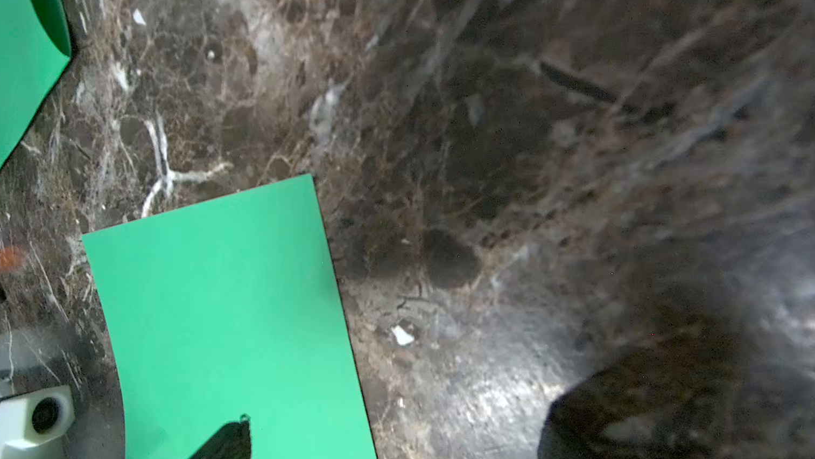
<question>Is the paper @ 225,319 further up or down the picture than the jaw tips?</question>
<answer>Up</answer>
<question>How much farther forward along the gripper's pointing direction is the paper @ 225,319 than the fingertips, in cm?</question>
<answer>6.9 centimetres</answer>
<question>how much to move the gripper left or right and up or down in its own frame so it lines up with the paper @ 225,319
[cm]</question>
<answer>Left: 7.7 centimetres; down: 2.1 centimetres</answer>
